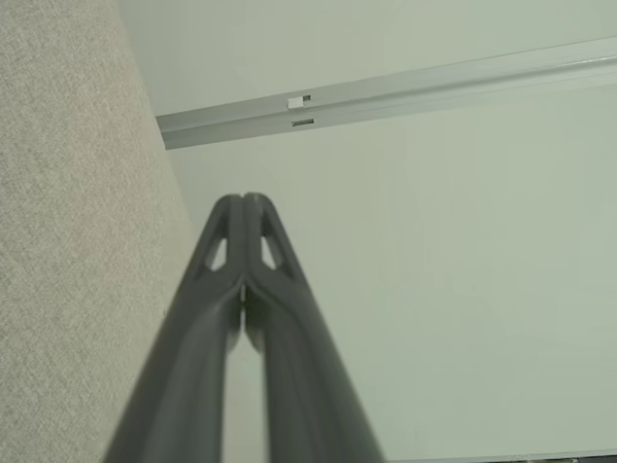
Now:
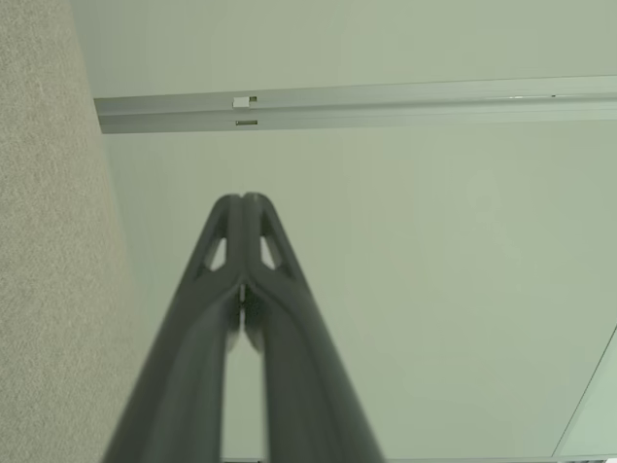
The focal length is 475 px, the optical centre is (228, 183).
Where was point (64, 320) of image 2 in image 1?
[149, 323]
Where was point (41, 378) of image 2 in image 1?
[134, 379]
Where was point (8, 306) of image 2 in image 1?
[99, 311]
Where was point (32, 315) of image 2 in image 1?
[121, 319]
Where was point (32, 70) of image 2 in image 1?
[98, 91]
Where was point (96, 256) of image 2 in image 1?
[172, 262]
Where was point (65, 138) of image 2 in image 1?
[134, 152]
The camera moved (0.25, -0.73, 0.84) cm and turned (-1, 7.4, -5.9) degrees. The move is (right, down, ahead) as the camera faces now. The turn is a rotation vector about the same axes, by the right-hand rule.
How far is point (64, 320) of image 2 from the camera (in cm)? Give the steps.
Same point in image 1: (149, 323)
Lens distortion: small
With the camera's turn undone = (149, 323) rotated by (1, -7.4, 5.9) degrees = (71, 306)
Shift in y = 306 - 320 = -14 px
Pixels from centre = 306 - 183 = 123 px
Depth = (focal length * move down - pixels from centre * move ahead) / shift = (475 * (-0.73) - 123 * 0.84) / (-14) = (-346.75 - 103.32) / (-14) = -450.07 / (-14) = 32.1 cm
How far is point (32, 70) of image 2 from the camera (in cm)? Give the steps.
Same point in image 1: (98, 91)
Lens distortion: small
With the camera's turn undone = (98, 91) rotated by (1, -7.4, 5.9) degrees = (40, 61)
Shift in y = 61 - 70 = -9 px, too small to triangulate
Depth ~ 28.4 cm
